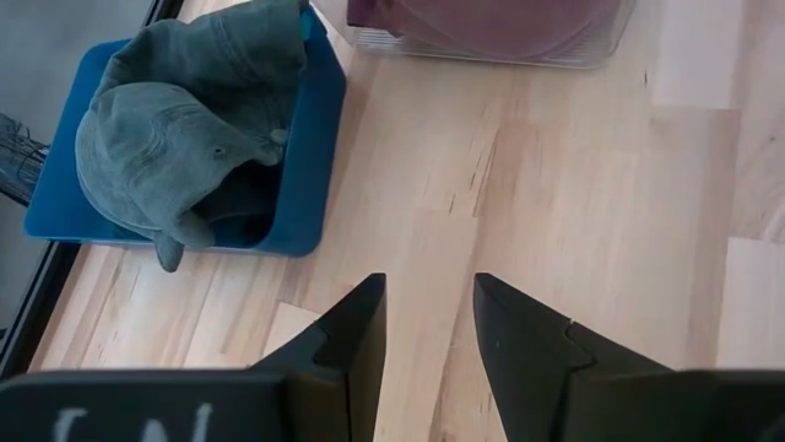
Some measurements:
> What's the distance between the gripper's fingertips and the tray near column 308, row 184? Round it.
20 centimeters.
